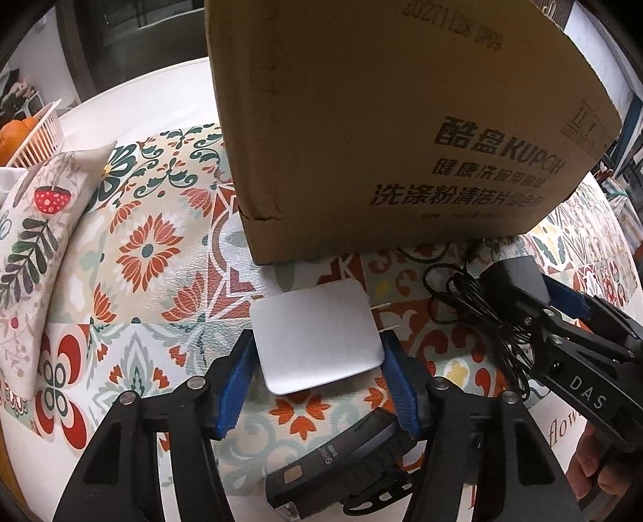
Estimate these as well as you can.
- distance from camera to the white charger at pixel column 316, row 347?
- About 101 millimeters.
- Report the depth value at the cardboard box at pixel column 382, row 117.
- About 63 millimeters.
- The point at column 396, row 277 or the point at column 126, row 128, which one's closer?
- The point at column 396, row 277.
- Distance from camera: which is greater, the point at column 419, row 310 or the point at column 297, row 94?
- The point at column 419, row 310.
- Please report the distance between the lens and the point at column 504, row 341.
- About 114 millimeters.
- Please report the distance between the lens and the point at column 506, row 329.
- About 109 millimeters.
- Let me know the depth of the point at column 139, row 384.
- About 100 millimeters.
